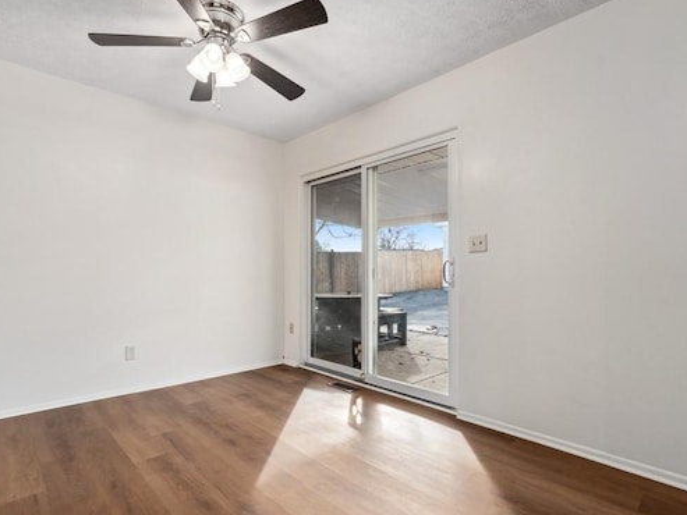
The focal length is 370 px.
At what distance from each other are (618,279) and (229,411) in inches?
101

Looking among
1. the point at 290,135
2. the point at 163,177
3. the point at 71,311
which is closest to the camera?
the point at 71,311

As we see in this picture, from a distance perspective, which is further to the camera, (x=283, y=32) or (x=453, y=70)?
(x=453, y=70)

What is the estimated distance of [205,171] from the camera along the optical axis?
11.5 ft

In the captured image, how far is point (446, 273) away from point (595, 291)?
0.91 meters

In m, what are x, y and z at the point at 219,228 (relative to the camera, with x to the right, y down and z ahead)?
(-1.24, -0.28, 3.60)

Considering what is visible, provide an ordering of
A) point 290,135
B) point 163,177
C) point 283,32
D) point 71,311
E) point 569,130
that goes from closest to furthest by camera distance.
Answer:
1. point 283,32
2. point 569,130
3. point 71,311
4. point 163,177
5. point 290,135

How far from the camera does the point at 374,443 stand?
221cm

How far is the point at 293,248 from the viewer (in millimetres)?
4095

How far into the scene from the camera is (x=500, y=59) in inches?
100

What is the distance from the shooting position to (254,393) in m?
3.03

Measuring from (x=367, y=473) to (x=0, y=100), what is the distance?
3.37m

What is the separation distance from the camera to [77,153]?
2748 millimetres

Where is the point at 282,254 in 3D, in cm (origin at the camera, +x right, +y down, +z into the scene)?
(-72, -3, 418)

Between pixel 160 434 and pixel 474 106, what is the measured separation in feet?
9.88

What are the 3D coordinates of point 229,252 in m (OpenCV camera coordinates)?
(-1.17, -0.05, 3.67)

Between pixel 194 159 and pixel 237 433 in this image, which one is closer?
pixel 237 433

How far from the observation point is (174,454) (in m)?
1.99

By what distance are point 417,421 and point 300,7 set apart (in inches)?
98.4

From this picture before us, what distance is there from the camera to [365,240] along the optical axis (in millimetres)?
3431

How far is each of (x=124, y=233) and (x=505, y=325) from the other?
9.79ft

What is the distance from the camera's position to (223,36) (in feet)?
6.63
